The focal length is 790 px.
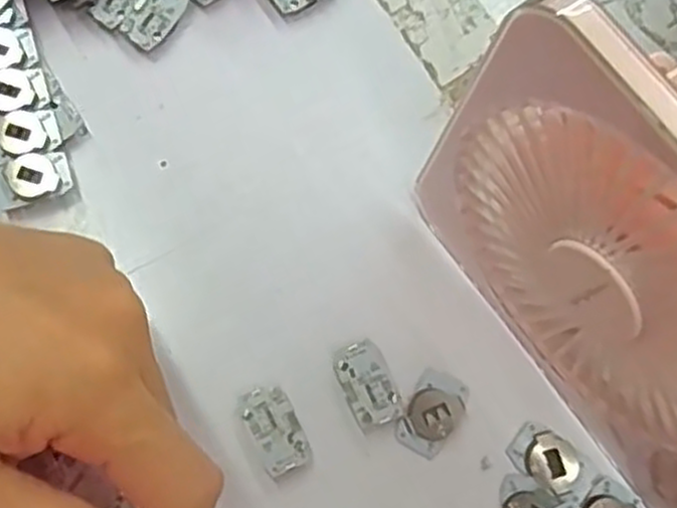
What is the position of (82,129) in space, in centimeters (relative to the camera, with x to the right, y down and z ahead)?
(-10.1, -4.9, 30.5)

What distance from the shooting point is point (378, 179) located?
31.4cm

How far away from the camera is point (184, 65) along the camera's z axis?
32.2 cm

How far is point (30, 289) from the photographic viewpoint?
18.1 centimetres

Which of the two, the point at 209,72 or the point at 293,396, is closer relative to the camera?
the point at 293,396

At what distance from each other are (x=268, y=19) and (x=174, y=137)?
0.064 meters

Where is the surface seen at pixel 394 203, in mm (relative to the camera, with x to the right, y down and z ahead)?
(21, -19, 311)

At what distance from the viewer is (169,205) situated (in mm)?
305

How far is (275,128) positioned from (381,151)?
4.3cm

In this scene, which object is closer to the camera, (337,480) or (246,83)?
(337,480)

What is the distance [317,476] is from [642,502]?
0.115 meters

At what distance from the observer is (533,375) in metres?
0.297

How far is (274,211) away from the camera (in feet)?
1.011

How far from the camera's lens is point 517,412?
0.294 m

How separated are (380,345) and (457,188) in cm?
6.3

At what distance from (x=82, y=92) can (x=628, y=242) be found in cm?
20.9

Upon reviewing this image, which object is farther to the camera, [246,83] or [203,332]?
[246,83]

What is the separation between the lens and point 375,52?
32.9 centimetres

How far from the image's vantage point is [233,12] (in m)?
0.329

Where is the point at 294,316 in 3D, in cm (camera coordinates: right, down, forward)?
(-1.7, 2.3, 29.5)

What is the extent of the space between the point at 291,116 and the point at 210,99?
0.110ft
